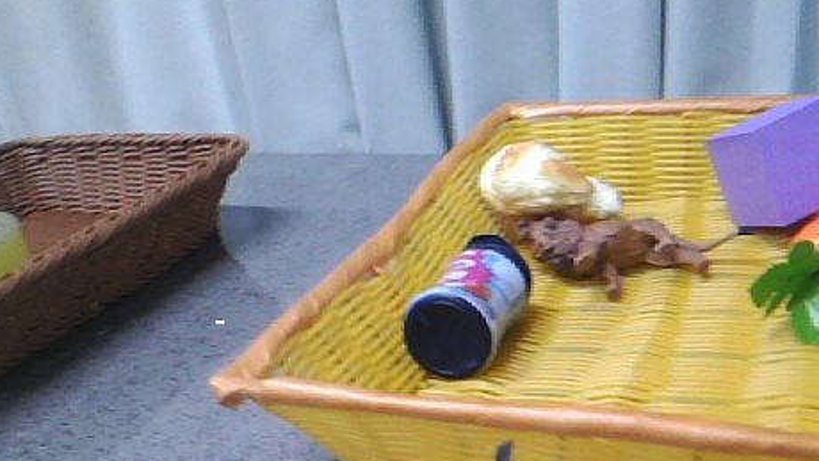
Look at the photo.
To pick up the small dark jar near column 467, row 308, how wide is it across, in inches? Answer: ~1.7 inches
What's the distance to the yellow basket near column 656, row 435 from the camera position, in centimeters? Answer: ~28.4 centimeters
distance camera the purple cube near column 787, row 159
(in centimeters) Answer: ~50.6 centimeters
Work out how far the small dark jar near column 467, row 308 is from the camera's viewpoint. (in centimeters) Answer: ~41.7 centimeters
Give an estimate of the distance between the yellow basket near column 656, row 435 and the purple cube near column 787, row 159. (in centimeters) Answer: ~28.3 centimeters
